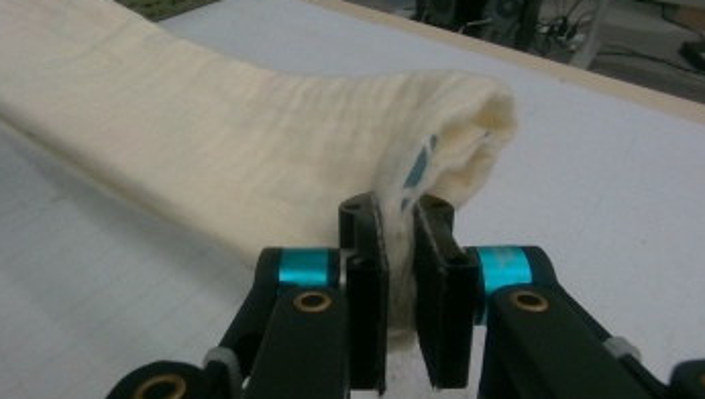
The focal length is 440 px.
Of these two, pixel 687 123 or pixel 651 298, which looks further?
pixel 687 123

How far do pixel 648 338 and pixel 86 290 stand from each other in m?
0.27

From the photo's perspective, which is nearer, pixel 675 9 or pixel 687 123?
pixel 687 123

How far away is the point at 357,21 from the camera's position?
0.47 meters

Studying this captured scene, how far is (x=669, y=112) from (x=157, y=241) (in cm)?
39.5

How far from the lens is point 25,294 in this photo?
21.7 centimetres

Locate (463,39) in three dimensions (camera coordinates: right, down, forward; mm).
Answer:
(118, -170, 480)

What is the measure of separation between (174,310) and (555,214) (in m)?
0.21

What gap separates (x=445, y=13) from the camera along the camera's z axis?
5.316ft

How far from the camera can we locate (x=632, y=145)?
30.9 cm

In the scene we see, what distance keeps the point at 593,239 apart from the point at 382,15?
388mm

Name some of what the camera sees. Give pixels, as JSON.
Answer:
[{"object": "cloth", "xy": [221, 145]}]

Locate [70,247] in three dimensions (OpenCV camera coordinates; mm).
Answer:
(-156, 27, 240)

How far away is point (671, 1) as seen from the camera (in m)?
1.52

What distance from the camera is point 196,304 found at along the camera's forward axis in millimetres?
213

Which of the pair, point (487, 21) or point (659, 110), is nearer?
point (659, 110)

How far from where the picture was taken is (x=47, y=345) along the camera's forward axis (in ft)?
0.65

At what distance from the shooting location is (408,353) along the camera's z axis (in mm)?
194
